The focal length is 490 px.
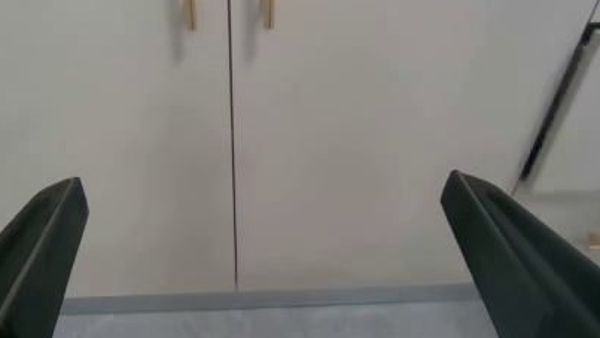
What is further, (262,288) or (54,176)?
(262,288)

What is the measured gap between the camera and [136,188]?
2.144 ft

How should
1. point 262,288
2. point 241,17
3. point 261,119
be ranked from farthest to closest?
point 262,288
point 261,119
point 241,17

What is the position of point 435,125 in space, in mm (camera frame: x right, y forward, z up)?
(170, 660, 54)

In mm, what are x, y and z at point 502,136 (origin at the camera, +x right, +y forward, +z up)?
(261, 683, 41)

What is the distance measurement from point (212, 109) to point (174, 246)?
9.67 inches

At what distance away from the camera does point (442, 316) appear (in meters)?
0.913

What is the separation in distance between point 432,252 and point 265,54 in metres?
0.431

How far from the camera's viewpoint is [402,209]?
74.0 centimetres

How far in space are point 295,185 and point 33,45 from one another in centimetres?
37.3

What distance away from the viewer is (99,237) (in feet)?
2.280

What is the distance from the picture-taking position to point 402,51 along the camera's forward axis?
593mm

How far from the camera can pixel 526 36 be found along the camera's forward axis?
60.4cm

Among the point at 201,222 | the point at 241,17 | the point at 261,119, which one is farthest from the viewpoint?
the point at 201,222

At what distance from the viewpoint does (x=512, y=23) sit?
0.593 metres

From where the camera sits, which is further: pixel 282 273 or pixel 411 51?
pixel 282 273

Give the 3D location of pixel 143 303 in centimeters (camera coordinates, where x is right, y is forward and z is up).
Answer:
(-28.7, 84.7, -24.5)

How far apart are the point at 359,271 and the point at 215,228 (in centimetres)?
25.7

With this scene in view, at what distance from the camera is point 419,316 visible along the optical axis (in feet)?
2.984

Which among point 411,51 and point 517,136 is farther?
point 517,136

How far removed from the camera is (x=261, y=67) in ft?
1.898

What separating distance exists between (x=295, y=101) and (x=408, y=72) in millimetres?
137

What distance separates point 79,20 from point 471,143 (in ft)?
1.675
